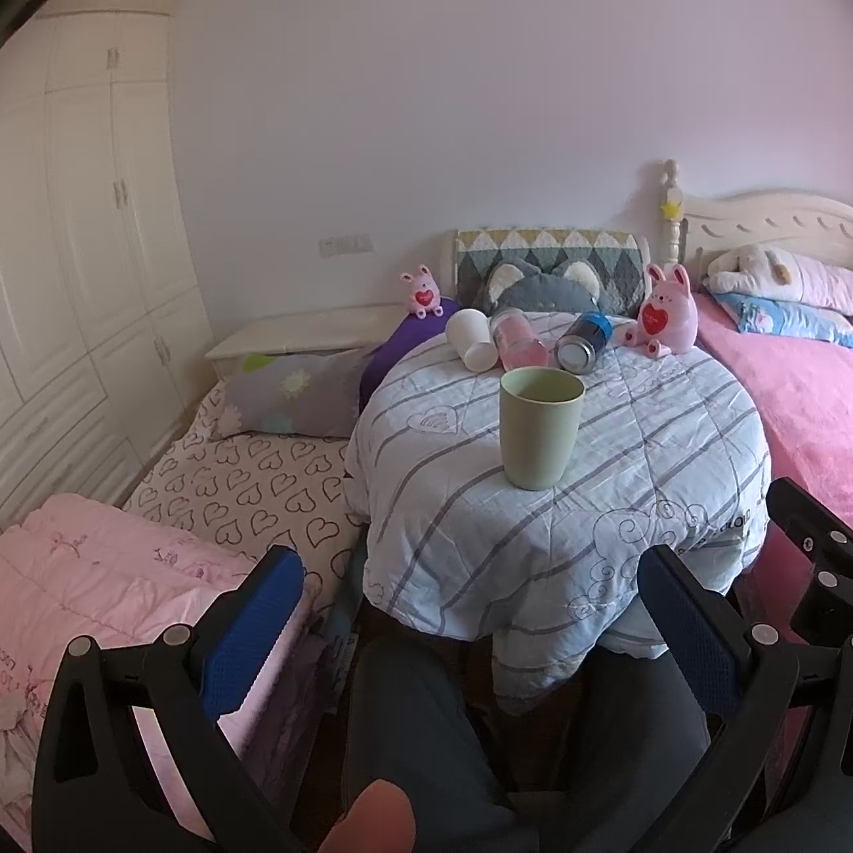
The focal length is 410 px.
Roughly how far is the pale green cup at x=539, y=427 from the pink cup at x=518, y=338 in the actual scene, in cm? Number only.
24.2
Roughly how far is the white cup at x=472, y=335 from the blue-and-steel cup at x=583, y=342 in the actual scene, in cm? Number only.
16.2
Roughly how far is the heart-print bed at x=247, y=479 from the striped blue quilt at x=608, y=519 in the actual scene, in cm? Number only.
107.3
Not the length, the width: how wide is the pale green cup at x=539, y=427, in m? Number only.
0.070
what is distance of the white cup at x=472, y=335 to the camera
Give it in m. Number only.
0.584
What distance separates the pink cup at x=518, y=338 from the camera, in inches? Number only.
21.6
